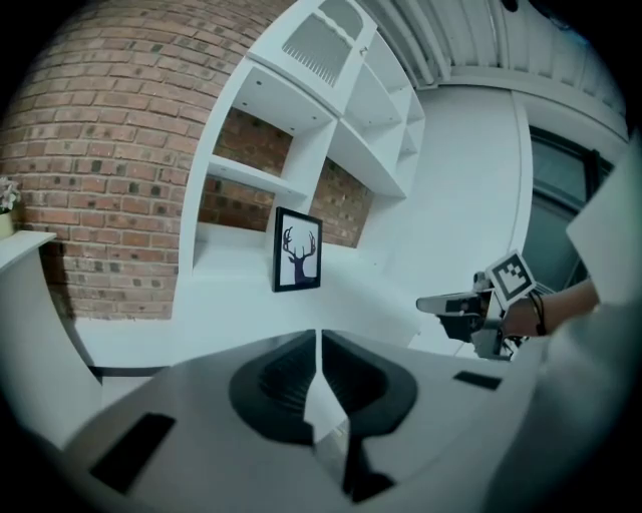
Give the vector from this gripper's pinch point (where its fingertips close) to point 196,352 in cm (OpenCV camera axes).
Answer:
(-15.9, 6.4, 2.7)

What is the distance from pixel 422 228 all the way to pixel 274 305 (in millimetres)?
893

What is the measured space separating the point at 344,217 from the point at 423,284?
0.65m

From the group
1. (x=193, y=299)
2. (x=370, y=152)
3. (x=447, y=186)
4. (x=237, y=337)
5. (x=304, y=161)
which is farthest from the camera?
(x=447, y=186)

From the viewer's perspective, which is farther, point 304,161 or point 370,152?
point 370,152

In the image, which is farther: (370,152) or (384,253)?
(384,253)

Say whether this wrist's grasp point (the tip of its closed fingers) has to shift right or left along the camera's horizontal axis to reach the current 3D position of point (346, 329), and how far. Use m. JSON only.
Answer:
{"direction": "right", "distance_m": 0.048}

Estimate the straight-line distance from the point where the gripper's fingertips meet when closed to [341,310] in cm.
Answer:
26.3

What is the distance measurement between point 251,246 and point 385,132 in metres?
0.88

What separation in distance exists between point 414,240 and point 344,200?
506 millimetres

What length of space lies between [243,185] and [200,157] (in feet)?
1.17

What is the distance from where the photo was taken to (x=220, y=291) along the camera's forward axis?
26.9cm

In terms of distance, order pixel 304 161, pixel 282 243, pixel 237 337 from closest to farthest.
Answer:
pixel 237 337 → pixel 282 243 → pixel 304 161

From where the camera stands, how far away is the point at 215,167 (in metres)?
0.28

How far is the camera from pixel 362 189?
102.8 centimetres

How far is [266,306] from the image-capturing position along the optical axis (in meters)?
0.28

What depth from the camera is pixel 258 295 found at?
30.7 cm

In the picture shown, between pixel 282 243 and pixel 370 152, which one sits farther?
pixel 370 152

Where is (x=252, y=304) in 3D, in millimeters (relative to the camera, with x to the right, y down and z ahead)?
(-129, 90, 271)

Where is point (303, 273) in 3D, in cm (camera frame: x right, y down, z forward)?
(-4.2, 4.3, 40.4)

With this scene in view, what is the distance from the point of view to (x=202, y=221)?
0.49m

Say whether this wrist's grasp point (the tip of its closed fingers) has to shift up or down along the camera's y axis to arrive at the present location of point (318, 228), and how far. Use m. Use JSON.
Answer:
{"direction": "up", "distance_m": 0.138}

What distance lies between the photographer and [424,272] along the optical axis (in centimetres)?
77.1

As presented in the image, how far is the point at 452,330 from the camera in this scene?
0.20 metres

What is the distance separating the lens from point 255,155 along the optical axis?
52.2cm

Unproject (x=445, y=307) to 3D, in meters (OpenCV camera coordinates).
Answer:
(0.200, 0.079, 0.193)

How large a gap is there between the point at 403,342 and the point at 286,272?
1.046ft
